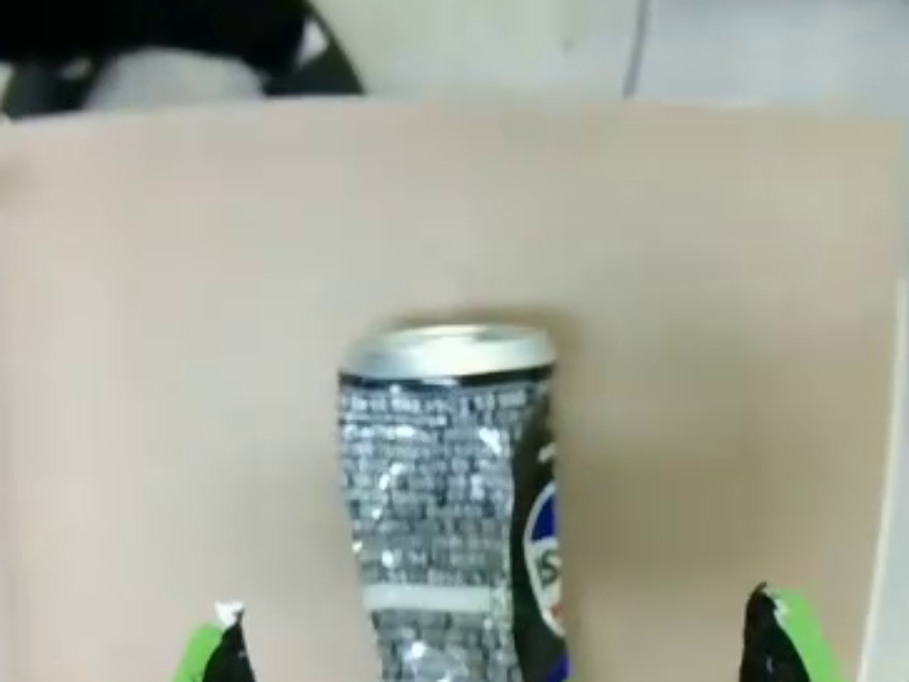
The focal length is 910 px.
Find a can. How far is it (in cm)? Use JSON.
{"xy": [448, 443], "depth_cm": 19.6}
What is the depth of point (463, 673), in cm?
20.5
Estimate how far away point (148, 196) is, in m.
0.239
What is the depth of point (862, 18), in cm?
101.9
